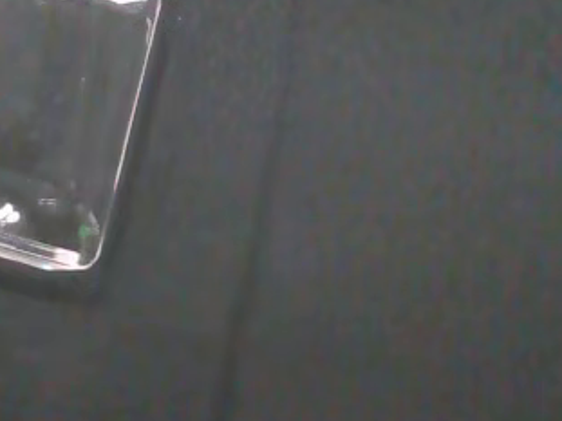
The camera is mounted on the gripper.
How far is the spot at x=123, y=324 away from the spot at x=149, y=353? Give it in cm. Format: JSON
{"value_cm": 1.1}
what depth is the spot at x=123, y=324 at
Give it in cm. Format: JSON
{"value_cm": 32.0}
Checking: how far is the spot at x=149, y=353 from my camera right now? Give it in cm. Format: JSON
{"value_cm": 32.0}
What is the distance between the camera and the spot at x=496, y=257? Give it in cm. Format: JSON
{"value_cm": 37.0}
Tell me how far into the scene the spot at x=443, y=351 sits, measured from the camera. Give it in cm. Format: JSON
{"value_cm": 35.3}
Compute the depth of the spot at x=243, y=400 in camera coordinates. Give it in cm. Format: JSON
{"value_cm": 32.6}
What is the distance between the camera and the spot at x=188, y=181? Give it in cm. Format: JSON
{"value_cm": 34.0}
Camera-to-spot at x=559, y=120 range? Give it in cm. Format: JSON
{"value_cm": 39.5}
